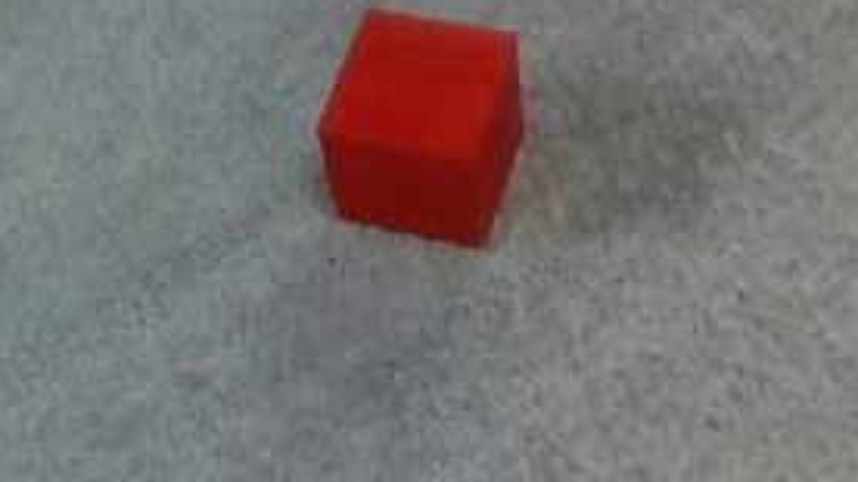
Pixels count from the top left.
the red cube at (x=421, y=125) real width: 5.1 cm
